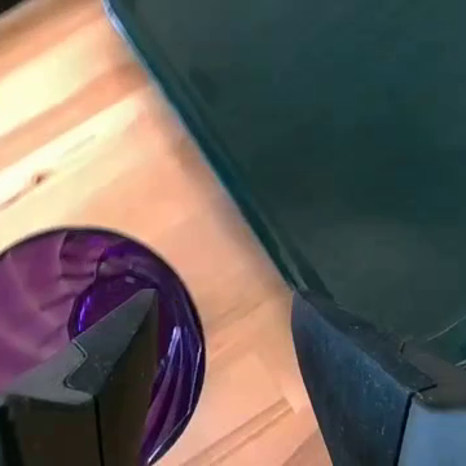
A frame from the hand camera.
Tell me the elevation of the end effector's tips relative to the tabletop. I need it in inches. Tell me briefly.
The tool tip's height over the tabletop is 5.9 inches.
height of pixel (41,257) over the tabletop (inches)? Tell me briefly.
Relative to the tabletop, the height of pixel (41,257) is 4.5 inches.
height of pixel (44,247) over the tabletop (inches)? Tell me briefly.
Relative to the tabletop, the height of pixel (44,247) is 4.5 inches.
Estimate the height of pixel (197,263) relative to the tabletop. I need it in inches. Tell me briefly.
Measured up from the tabletop, pixel (197,263) is at 0.0 inches.
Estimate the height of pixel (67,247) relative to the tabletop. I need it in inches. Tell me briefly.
Pixel (67,247) is 4.5 inches above the tabletop.
